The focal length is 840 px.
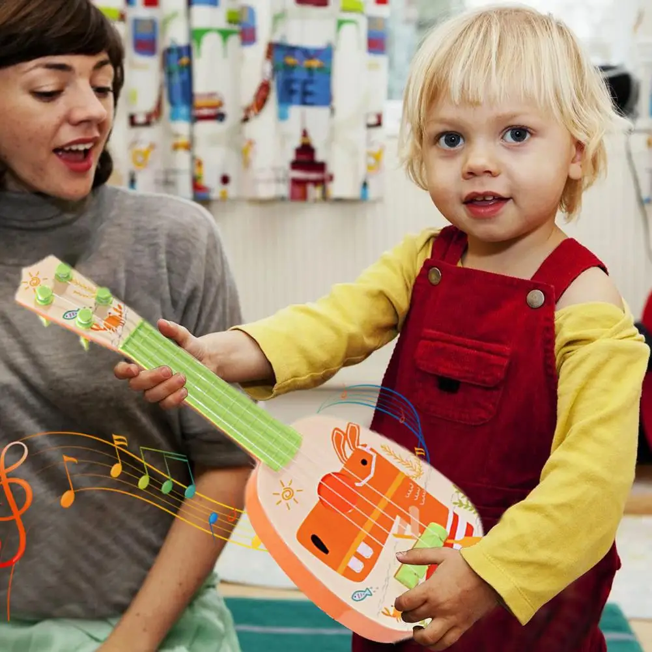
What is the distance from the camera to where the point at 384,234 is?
2131 mm

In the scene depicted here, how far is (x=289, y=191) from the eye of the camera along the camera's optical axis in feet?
6.89

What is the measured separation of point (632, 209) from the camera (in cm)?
211

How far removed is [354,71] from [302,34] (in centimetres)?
15

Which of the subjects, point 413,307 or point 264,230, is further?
point 264,230

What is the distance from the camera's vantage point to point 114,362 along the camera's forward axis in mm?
727

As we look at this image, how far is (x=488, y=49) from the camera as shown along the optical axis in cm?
56

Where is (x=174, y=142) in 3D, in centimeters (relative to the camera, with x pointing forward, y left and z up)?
(206, 37, 45)

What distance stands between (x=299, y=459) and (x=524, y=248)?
0.72 feet

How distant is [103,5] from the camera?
193 centimetres

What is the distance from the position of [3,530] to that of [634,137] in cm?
184

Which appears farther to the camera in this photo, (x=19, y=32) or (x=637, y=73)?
(x=637, y=73)

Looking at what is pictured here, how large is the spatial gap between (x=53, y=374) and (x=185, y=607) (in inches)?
10.0

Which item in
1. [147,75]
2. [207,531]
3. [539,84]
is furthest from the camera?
[147,75]

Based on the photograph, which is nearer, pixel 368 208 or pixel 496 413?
pixel 496 413

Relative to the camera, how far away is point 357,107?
201 centimetres

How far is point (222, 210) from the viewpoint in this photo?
2160 mm

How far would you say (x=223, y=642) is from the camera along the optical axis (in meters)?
0.81

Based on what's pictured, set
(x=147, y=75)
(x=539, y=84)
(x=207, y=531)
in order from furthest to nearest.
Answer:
(x=147, y=75) → (x=207, y=531) → (x=539, y=84)

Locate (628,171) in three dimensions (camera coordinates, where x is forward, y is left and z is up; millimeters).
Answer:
(2098, -754, 384)

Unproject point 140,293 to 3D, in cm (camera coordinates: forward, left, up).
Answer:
(74, 16, 3)

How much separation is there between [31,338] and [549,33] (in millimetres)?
473

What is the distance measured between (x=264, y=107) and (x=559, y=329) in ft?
5.21
